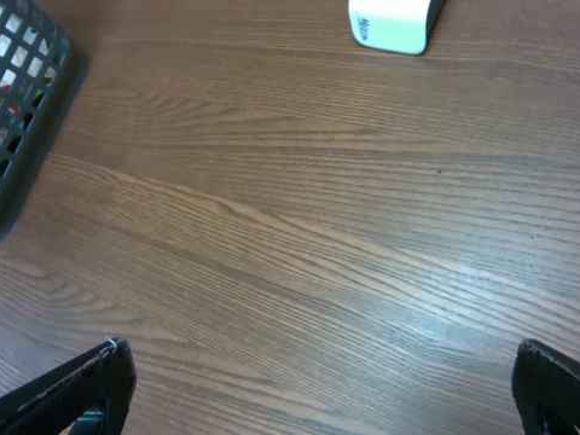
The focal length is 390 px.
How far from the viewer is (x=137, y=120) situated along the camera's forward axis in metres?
0.583

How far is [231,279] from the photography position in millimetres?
447

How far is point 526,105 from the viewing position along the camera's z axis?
37.1 cm

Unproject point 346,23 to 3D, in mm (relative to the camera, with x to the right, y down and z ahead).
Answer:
(72, -245, 487)

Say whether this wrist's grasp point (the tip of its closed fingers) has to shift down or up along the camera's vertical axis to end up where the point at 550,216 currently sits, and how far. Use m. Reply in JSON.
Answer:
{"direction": "up", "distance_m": 0.035}

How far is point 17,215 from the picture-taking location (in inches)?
24.56

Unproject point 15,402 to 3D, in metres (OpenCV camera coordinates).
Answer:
(-0.044, 0.030, 0.067)

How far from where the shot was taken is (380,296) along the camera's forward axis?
37.7 cm

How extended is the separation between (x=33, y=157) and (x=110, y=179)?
5.81 inches

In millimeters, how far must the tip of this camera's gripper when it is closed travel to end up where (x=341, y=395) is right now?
305

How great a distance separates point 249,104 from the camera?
1.672 feet

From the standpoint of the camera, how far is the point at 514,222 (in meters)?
0.346

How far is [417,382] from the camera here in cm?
34.3

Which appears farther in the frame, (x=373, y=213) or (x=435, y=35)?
(x=435, y=35)

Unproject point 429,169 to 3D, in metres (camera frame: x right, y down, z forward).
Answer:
(0.144, -0.049, 0.392)

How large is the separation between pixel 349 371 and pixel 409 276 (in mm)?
107

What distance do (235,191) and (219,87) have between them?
0.159 m

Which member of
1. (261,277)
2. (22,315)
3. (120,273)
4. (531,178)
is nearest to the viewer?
(531,178)

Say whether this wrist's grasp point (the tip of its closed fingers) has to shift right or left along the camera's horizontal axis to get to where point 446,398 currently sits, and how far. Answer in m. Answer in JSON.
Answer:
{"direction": "right", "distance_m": 0.129}

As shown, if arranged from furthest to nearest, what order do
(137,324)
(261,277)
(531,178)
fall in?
1. (137,324)
2. (261,277)
3. (531,178)

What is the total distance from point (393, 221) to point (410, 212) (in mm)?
20

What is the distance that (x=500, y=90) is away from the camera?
38.6cm

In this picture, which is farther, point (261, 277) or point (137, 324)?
point (137, 324)

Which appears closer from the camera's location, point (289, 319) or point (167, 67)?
point (289, 319)

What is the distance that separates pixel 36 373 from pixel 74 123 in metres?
0.364

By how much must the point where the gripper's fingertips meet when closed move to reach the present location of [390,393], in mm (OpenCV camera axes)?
(85, 125, 254)

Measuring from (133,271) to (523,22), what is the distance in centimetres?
53.5
